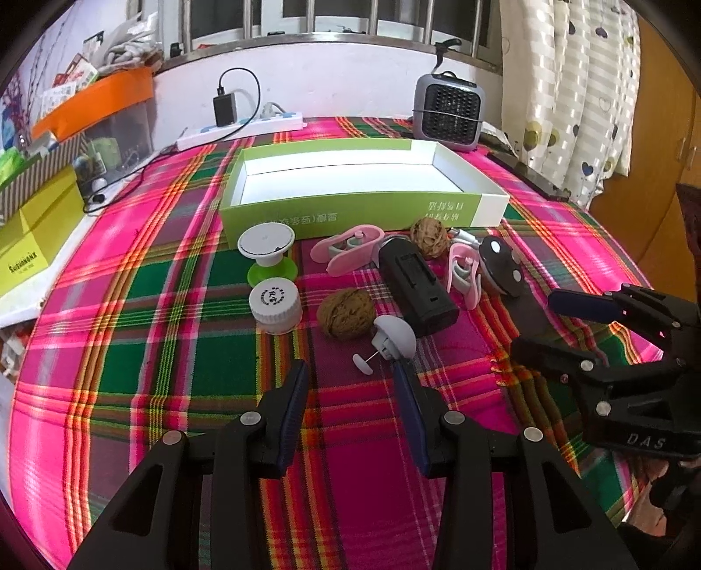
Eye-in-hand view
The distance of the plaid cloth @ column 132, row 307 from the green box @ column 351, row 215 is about 7.0 inches.
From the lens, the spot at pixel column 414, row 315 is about 5.4 inches away.
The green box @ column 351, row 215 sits 7.4 inches from the camera.
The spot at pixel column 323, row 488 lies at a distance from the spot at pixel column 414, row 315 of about 3.8 inches.
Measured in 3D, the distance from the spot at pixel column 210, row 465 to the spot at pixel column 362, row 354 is 3.7 inches.
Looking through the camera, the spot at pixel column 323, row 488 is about 3.6 inches away.
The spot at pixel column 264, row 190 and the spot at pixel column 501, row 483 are 11.8 inches apart.
